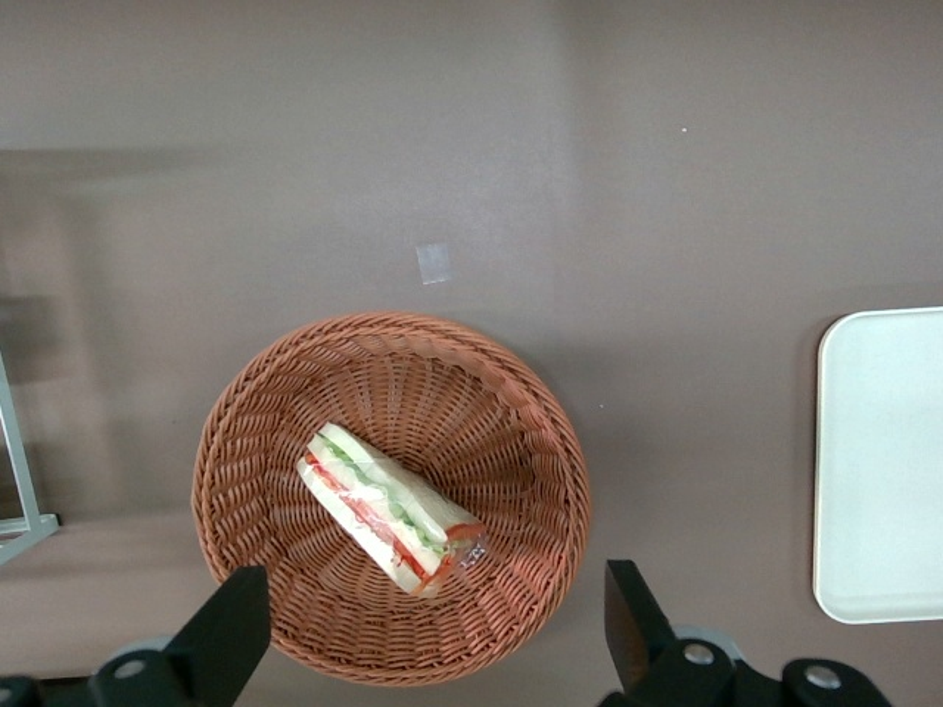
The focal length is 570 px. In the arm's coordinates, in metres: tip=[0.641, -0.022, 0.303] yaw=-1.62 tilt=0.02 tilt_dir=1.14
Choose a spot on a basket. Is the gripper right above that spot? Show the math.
Basket: pixel (417, 383)
Spot straight below the gripper: (463, 370)
Offset right in the image ~ -0.037 m
Offset up in the image ~ -0.011 m
Image right, in the arm's axes = (cos(yaw), sin(yaw)) = (cos(-1.62), sin(-1.62)) = (-0.049, -0.999)
Image up, in the arm's axes = (-sin(yaw), cos(yaw)) = (0.999, -0.049)
Move = offset right * image right + offset up * image up = -0.037 * (-0.049, -0.999) + (-0.011) * (0.999, -0.049) = (-0.009, 0.038) m
New position = tip + move = (0.641, -0.022) + (-0.009, 0.038) = (0.632, 0.016) m
Length of the move = sqrt((-0.009)**2 + 0.038**2) = 0.039 m
Lined up (within 0.02 m)? 0.039 >= 0.02, so no
